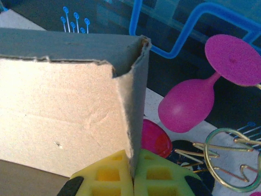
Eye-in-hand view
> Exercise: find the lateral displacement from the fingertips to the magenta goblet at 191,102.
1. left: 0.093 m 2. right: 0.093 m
2.
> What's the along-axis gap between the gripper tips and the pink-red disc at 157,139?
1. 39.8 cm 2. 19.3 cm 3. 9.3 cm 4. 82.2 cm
2.
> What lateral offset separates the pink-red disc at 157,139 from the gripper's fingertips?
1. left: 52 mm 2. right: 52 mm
2.
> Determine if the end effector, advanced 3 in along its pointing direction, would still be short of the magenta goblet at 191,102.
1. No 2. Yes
2.
